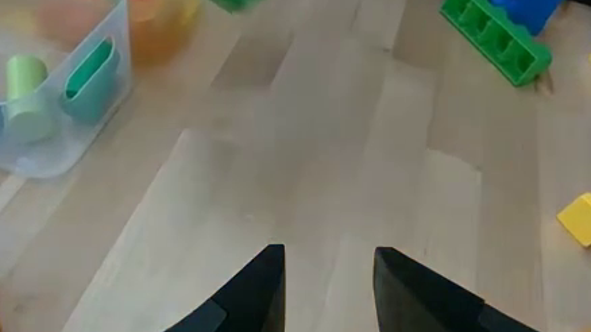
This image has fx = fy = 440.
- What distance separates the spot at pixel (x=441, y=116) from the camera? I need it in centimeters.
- The depth is 38.7 cm.
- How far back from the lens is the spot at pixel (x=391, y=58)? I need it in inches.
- Around 16.8 in.
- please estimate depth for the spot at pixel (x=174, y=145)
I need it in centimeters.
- About 33.2 cm from the camera.
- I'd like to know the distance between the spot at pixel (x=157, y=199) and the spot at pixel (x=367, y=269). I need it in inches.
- I get 6.0 in.
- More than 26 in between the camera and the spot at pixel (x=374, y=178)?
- No.
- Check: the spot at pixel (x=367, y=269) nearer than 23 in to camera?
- Yes.
